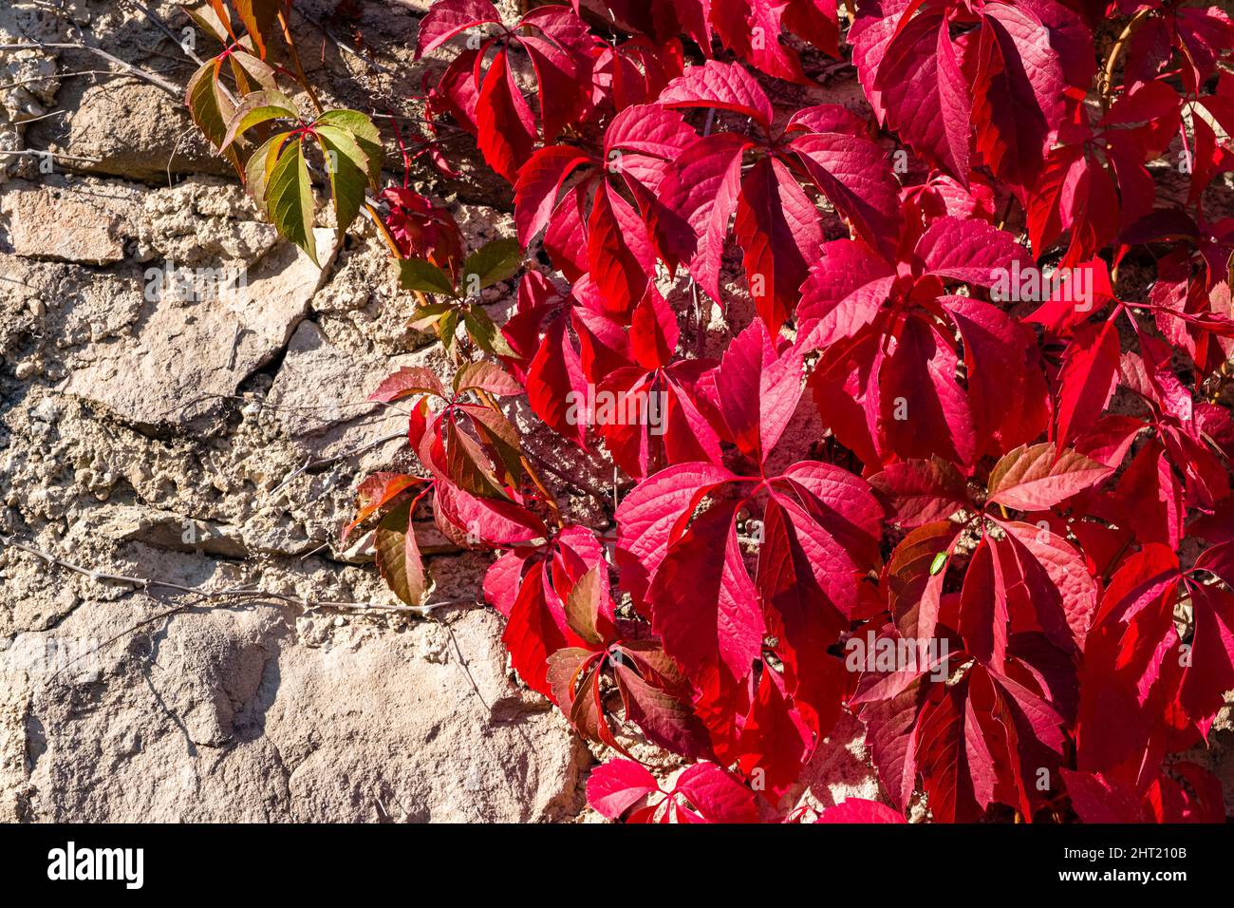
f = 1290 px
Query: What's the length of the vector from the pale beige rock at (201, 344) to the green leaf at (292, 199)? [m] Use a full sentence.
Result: The pale beige rock at (201, 344) and the green leaf at (292, 199) sit about 0.16 m from each other.
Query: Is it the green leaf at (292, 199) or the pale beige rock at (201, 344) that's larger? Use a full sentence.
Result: Size-wise, of the green leaf at (292, 199) and the pale beige rock at (201, 344), the bigger one is the pale beige rock.
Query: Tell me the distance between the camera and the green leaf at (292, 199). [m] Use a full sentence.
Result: Looking through the camera, the green leaf at (292, 199) is about 0.85 m away.
